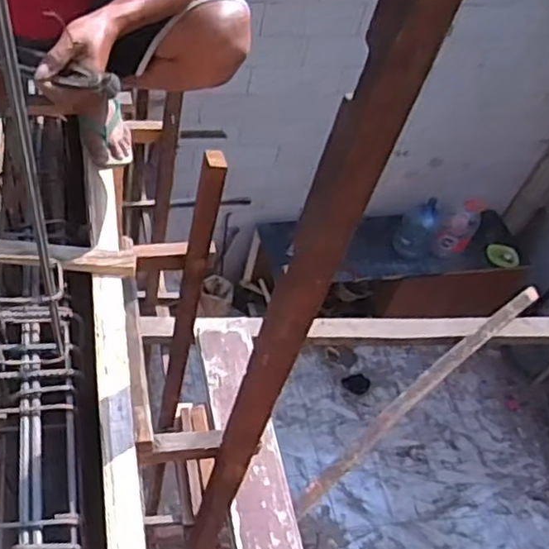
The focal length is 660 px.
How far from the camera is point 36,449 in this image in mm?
899

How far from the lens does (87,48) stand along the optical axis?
0.83 m

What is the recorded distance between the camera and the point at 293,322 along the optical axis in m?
1.07

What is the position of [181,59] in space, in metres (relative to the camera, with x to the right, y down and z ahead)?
(-0.151, -0.335, 1.040)

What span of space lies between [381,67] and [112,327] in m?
0.54

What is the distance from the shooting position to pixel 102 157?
122.6cm

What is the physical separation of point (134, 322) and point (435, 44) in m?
1.08

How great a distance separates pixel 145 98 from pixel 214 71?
1857 mm

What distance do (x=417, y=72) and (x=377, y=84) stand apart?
0.148 ft

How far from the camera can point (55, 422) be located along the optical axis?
0.94m

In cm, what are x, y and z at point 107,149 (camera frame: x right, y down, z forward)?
(-32.1, -23.8, 123.2)

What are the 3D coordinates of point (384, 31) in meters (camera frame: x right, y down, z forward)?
(0.107, -0.250, 0.733)

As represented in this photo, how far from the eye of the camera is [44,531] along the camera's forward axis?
2.684ft

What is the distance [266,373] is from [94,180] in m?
0.48

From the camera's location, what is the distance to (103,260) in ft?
3.48

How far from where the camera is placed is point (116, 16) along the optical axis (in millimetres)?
866

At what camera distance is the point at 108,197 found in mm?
1187

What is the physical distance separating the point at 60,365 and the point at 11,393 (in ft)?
0.28
